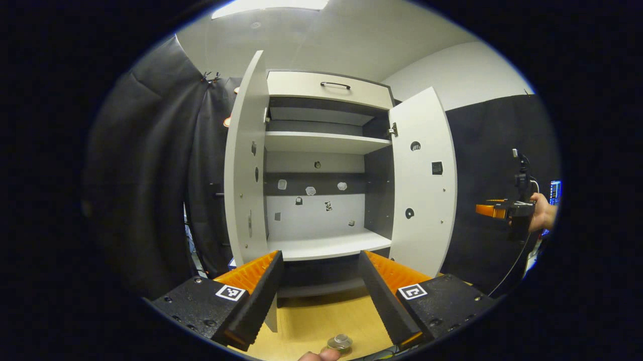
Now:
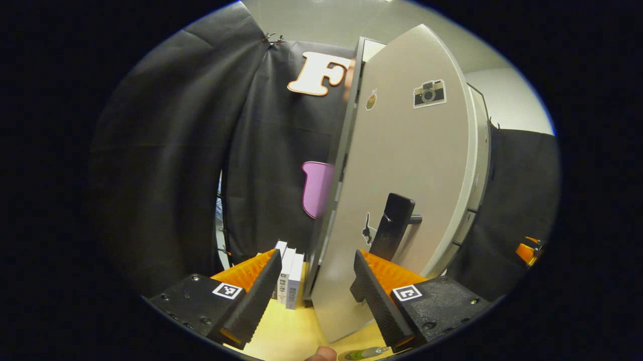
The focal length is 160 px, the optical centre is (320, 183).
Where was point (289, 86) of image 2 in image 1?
[225, 123]
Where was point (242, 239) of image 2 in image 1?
[213, 257]
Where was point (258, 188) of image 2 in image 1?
[215, 213]
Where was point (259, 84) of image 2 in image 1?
[203, 124]
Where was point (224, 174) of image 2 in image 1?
[187, 204]
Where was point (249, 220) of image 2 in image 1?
[215, 242]
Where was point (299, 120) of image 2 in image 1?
hidden
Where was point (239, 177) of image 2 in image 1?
[199, 205]
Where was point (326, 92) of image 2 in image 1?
hidden
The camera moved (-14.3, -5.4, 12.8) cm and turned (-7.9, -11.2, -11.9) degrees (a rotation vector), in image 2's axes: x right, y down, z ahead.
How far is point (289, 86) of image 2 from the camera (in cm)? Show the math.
In image 1: (225, 123)
Lens distortion: too large to triangulate
Depth ≈ 60.3 cm
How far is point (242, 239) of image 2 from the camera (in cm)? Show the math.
In image 1: (213, 257)
Lens distortion: too large to triangulate
Depth ≈ 72.0 cm
